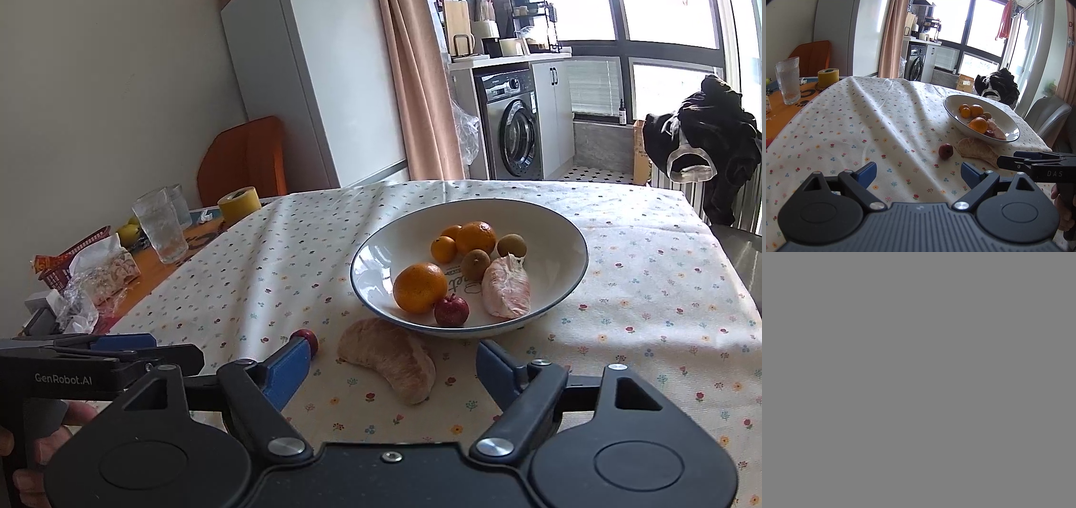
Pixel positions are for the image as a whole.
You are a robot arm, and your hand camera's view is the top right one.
Can you estimate how wide the red fruit at (946, 151) actually is in cm? Tell me briefly.
=> About 2.7 cm.
